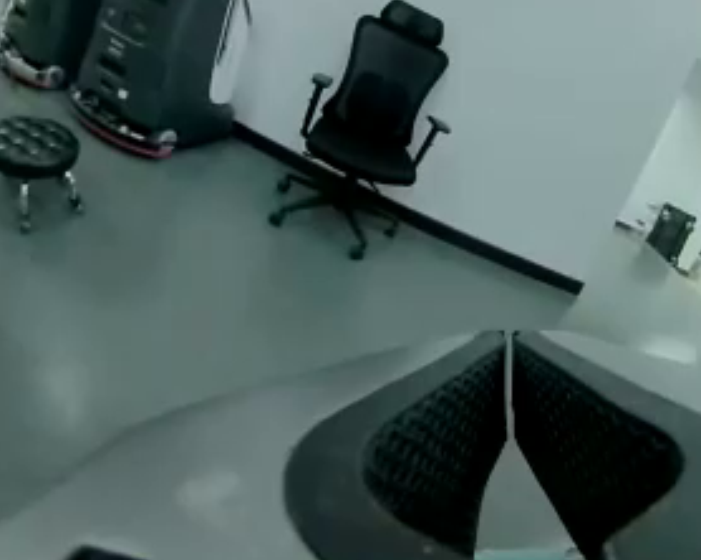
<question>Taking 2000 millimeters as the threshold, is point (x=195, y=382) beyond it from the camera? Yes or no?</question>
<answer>no</answer>
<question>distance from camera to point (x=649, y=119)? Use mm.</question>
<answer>That's 1571 millimeters.</answer>
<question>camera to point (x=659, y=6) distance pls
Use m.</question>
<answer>1.234 meters.</answer>
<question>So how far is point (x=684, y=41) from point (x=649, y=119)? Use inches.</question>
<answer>It comes to 21.4 inches.</answer>
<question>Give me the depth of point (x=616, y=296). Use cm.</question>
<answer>239.0 centimeters or so.</answer>
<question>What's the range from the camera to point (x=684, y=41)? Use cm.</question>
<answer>About 127.6 centimeters.</answer>
